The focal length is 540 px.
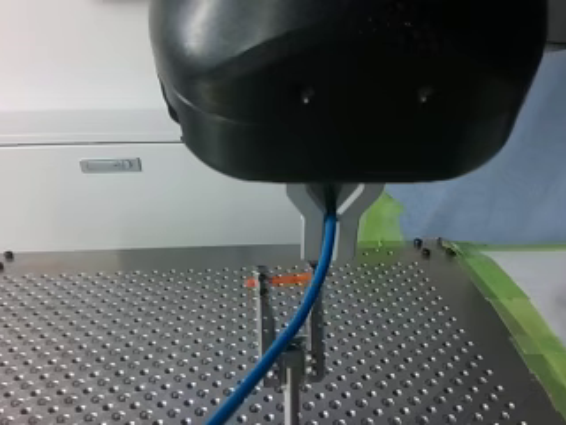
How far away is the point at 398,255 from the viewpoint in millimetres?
641

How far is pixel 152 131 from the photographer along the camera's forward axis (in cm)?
109.1

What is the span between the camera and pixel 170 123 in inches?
45.31

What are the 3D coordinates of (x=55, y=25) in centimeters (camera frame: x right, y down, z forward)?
(-50.5, -41.4, 121.6)

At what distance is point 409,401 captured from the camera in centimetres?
40.8

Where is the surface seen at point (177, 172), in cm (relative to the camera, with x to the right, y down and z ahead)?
(-21.5, -8.1, 110.1)

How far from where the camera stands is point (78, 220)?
1.122 meters

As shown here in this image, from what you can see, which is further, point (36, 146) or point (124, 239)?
point (124, 239)

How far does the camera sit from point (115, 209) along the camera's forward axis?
1.119 m

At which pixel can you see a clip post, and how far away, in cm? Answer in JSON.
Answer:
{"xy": [290, 399], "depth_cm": 26.9}

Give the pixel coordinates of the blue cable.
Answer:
(289, 339)

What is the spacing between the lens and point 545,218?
2.701 feet

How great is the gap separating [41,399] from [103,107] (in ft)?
3.237

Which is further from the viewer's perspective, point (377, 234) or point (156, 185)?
point (156, 185)

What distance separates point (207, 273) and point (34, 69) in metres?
0.897

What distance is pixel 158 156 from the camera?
1.088m

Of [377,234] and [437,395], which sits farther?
[377,234]

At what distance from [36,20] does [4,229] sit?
469 millimetres

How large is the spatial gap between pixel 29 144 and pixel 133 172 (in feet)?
0.672
